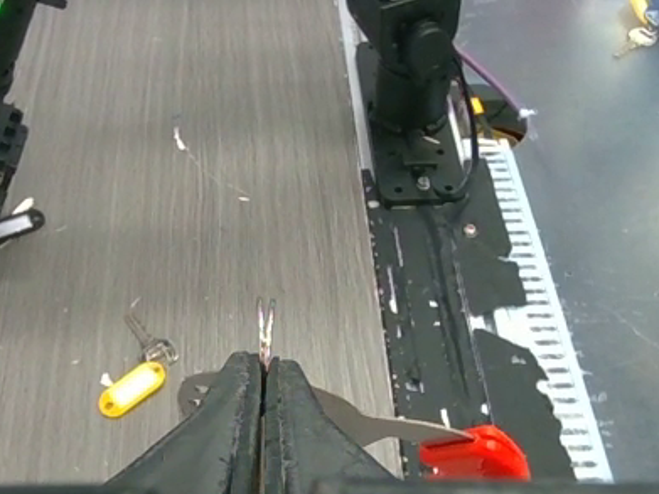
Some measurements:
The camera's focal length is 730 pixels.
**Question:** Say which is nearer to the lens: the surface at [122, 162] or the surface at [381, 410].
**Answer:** the surface at [381, 410]

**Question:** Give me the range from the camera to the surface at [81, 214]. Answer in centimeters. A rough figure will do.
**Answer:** 57cm

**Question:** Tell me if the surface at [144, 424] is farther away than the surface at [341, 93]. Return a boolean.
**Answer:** false

